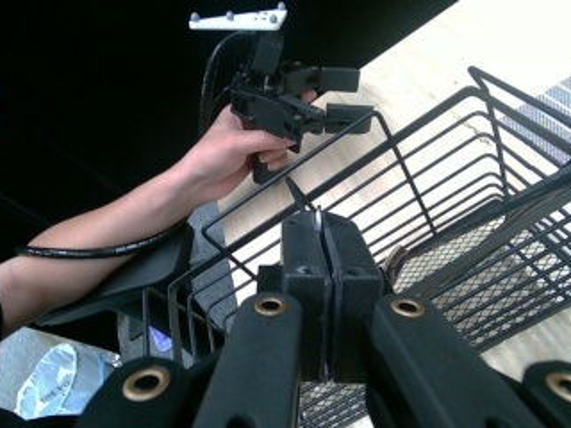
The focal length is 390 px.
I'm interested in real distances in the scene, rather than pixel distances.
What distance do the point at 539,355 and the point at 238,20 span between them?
0.323 metres

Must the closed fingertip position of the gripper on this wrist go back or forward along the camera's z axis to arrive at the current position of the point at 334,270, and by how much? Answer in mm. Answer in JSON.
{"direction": "back", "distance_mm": 28}

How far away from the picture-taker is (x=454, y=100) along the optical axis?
8.05 inches

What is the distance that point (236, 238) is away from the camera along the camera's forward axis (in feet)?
1.386

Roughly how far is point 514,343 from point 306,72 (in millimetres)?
295

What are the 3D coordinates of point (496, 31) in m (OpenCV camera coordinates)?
(0.213, -0.185, 0.394)

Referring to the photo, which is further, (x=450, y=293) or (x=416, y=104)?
(x=416, y=104)

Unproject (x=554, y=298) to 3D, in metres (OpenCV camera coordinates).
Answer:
(0.161, 0.051, 0.235)

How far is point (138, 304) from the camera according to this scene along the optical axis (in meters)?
0.471

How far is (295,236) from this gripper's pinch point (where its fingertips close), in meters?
0.011

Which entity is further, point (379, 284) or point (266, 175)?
point (266, 175)

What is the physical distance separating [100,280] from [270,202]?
0.672ft

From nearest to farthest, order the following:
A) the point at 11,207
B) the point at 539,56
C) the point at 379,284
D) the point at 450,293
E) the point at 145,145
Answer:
the point at 379,284
the point at 450,293
the point at 539,56
the point at 11,207
the point at 145,145

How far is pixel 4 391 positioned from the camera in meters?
1.478

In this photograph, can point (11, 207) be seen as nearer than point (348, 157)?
No

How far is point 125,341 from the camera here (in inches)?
54.38

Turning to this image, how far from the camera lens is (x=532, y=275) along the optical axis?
0.830 feet

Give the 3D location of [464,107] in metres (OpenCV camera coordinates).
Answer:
(0.165, -0.098, 0.360)

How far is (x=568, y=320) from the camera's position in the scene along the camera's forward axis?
231 millimetres

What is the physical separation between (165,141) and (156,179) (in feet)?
3.090

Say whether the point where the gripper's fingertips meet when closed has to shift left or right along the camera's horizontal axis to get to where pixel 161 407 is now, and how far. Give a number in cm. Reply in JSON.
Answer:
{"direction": "left", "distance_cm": 2.3}

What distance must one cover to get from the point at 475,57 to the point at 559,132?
0.431ft

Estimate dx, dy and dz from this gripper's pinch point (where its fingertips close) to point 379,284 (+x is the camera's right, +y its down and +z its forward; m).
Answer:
(0.013, 0.008, -0.034)

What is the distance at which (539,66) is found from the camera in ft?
1.125

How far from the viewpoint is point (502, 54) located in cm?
37.3

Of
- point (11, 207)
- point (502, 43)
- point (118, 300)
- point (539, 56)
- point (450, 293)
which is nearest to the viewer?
point (450, 293)

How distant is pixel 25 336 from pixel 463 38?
6.403ft
